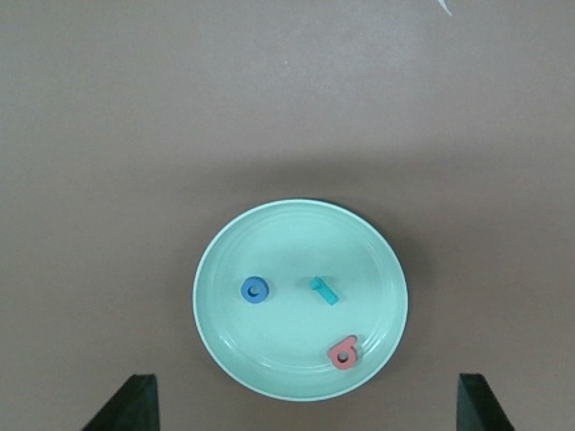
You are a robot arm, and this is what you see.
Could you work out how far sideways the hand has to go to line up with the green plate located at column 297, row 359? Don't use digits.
three centimetres left
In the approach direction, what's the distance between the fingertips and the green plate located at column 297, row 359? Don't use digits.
thirty-two centimetres
